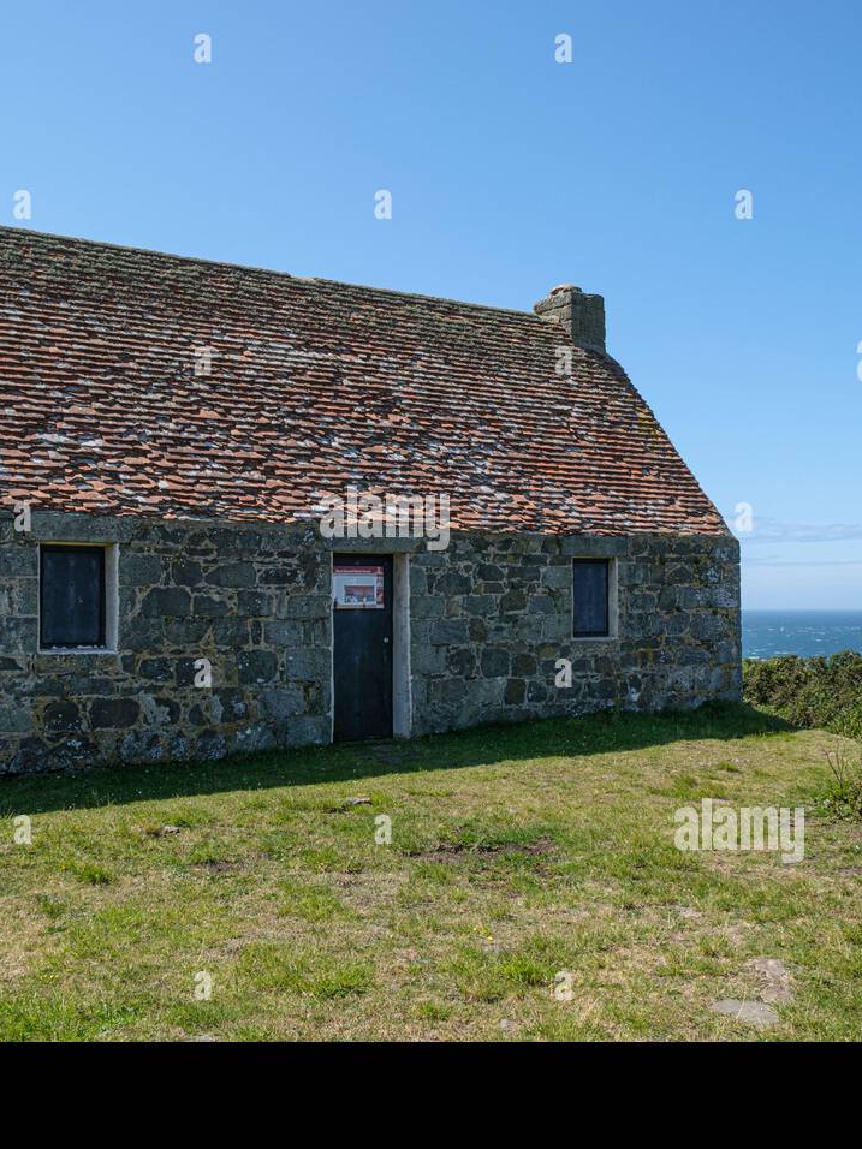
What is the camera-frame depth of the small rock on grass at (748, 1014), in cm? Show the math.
Edge pixels: (710, 1006), (779, 1020)
True span parallel to the image plane ≈ 33.1 cm
Span in the image = √((779 − 710)² + (1020 − 1006)²) = 70 px
Focal length ≈ 1080 px
Distance from the camera = focal length × true span / span in the image = 1080 × 33.1 / 70 = 510.7 cm
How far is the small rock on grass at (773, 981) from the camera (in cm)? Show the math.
Edge pixels: (773, 958), (773, 1004)
True span parallel to the image plane ≈ 23.4 cm
Span in the image = 1004 − 958 = 46 px
Distance from the camera = focal length × true span / span in the image = 1080 × 23.4 / 46 = 549.4 cm
